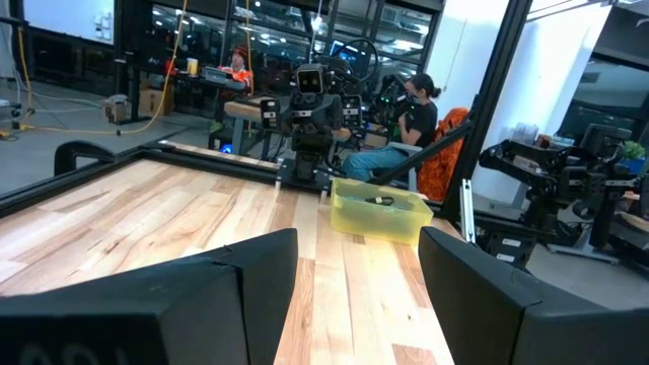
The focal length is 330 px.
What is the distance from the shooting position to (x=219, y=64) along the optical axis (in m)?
4.263

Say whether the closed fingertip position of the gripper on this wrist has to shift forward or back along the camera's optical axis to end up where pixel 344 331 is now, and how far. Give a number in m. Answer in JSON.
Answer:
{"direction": "forward", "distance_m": 0.252}

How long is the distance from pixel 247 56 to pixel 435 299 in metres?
4.512

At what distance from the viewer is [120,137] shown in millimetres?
3623

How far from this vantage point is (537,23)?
3.849 meters

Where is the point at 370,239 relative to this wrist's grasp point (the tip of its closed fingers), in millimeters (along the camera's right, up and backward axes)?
(69, -80, -494)

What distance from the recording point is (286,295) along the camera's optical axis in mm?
91

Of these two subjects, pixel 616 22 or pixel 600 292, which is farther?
pixel 616 22

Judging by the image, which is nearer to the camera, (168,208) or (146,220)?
(146,220)

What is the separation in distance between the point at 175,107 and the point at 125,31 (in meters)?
1.239

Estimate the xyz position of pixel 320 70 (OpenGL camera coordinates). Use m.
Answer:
(-0.012, 0.207, -0.589)

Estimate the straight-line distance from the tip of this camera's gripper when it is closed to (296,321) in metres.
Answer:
0.284

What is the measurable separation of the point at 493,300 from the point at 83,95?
6022mm

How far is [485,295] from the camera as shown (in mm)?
67

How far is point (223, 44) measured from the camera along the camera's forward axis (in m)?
4.202

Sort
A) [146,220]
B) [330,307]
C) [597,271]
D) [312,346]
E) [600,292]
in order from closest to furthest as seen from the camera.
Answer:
[312,346]
[330,307]
[146,220]
[600,292]
[597,271]

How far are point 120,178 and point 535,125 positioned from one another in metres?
4.435

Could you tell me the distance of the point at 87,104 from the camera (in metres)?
4.514

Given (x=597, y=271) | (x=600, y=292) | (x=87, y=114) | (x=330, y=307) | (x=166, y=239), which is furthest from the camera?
(x=87, y=114)

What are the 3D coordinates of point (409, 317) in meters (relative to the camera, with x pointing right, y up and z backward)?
(0.102, -0.165, -0.409)

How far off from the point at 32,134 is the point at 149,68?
1337 mm

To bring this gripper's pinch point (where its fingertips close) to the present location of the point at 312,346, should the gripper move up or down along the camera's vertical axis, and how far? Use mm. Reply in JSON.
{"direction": "down", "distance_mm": 144}

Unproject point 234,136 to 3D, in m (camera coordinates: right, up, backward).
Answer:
(-0.609, 0.323, -2.153)

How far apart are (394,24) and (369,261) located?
4.715 m

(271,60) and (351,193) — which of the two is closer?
(351,193)

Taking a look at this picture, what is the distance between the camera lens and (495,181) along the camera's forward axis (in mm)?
4363

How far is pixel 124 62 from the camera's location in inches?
145.42
